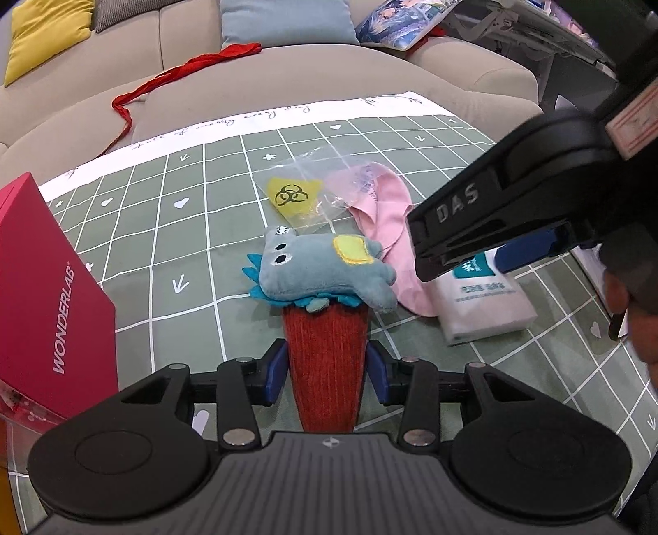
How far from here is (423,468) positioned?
1.90 inches

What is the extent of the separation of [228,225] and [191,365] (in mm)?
115

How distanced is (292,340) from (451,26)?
4.695 feet

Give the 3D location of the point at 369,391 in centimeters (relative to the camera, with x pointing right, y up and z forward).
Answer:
(2.0, -5.8, 14.4)

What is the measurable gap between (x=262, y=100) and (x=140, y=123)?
0.767 feet

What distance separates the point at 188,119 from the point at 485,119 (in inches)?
24.06

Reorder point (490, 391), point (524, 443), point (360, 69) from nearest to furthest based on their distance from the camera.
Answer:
point (524, 443) < point (490, 391) < point (360, 69)

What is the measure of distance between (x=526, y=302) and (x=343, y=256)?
126mm

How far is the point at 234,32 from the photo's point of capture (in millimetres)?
662

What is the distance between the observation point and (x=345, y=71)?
1.759ft

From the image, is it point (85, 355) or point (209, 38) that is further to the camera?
point (209, 38)

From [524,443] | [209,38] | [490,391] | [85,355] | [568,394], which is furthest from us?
[209,38]

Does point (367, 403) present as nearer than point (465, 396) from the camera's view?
No

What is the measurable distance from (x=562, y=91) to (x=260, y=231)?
2057 mm

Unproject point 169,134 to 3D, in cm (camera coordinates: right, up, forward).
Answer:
(-22.3, 19.5, 35.4)

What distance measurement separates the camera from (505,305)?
0.553 feet

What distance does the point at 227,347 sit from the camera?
165mm

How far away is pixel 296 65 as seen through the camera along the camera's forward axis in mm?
548

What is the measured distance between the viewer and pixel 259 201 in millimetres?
250

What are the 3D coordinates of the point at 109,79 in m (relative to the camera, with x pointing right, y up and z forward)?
(-0.737, 0.653, 0.668)

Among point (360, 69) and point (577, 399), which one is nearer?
point (577, 399)

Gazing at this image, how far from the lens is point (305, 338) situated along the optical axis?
14.2cm

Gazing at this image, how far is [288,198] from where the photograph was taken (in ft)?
0.77
